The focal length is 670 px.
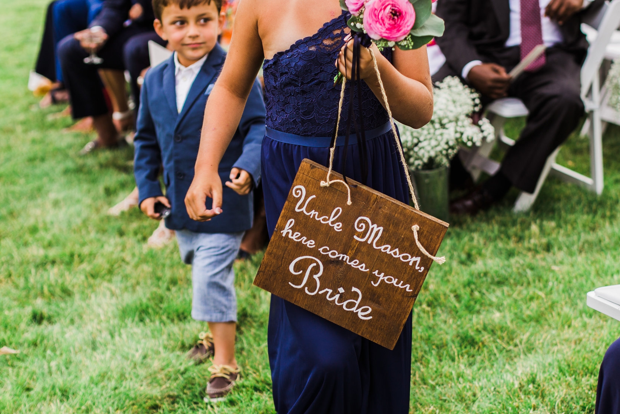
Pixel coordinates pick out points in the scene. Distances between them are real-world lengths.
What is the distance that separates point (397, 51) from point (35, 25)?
11478mm

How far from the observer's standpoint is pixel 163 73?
9.85ft

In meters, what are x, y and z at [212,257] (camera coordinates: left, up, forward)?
(0.43, -0.22, 2.94)

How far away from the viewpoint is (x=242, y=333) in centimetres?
337

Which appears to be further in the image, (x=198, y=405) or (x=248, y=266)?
(x=248, y=266)

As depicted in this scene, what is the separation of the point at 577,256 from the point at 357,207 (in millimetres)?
2437

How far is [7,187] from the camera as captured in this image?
557 centimetres

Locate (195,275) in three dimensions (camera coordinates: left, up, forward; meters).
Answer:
(0.50, -0.30, 2.94)

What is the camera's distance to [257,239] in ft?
14.0

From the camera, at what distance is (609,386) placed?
5.47 ft

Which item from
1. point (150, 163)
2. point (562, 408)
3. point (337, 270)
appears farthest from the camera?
point (150, 163)

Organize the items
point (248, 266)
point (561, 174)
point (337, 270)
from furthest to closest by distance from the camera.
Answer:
point (561, 174), point (248, 266), point (337, 270)

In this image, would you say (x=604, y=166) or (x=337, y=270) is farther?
(x=604, y=166)

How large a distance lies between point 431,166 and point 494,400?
6.40 feet

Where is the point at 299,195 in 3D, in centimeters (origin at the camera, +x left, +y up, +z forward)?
(3, 3, 185)

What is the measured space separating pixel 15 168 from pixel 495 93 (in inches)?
163

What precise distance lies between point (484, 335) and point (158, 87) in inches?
73.4

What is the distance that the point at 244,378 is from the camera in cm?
299

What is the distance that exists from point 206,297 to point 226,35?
2.66 metres

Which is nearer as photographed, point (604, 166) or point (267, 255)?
point (267, 255)

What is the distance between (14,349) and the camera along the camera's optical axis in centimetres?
338

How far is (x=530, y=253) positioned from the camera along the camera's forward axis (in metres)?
3.92

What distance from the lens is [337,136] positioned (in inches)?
75.7
